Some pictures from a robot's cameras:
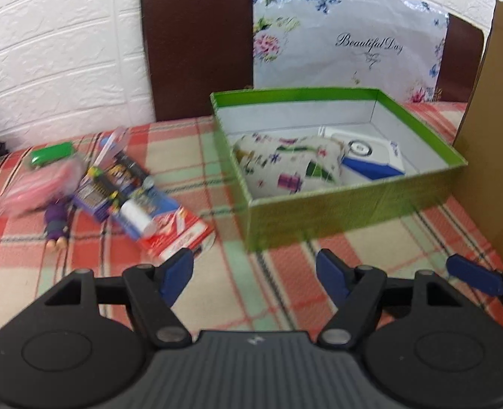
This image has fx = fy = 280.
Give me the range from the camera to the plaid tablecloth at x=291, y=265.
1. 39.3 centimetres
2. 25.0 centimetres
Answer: 2.
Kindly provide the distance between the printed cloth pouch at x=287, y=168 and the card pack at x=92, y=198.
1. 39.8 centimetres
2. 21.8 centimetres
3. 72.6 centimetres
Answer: 2.
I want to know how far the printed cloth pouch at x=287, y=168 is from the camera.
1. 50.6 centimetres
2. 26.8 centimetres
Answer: 2.
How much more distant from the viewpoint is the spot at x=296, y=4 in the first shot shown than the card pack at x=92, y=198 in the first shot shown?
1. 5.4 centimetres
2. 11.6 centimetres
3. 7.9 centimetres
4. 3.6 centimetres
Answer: 3.
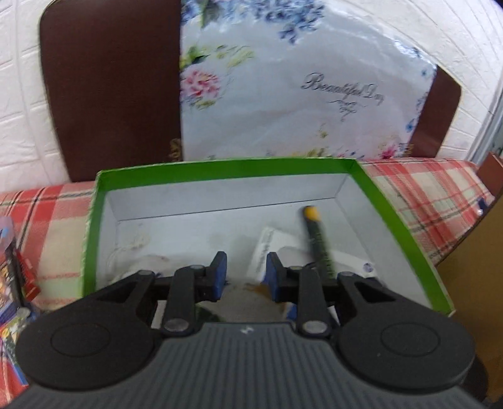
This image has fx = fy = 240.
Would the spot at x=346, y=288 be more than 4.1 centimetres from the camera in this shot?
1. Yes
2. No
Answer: 1.
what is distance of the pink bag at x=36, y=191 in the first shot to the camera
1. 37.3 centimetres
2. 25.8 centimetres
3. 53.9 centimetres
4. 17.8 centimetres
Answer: 2.
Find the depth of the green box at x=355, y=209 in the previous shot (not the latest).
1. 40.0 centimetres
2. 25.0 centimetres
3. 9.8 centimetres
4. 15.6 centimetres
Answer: 2.
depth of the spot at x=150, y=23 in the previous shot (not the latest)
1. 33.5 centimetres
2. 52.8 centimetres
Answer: 1.
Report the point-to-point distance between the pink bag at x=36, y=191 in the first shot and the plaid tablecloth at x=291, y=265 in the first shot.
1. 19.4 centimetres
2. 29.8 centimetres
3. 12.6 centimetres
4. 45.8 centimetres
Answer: 2.
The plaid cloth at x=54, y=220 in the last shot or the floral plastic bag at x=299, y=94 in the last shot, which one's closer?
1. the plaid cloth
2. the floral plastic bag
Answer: 1.
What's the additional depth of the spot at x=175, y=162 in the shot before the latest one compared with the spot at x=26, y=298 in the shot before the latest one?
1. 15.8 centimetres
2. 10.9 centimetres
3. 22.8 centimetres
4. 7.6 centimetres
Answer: 1.
